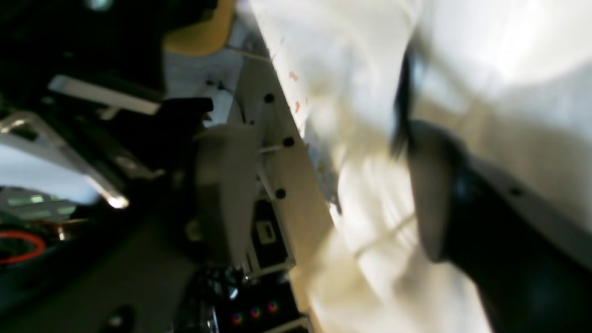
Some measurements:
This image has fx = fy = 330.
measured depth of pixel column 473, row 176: 7.5 centimetres.
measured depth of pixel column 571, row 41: 9.9 centimetres.
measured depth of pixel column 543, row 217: 6.1 centimetres.
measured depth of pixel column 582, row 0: 9.3 centimetres.
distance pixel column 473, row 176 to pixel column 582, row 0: 7.5 centimetres.
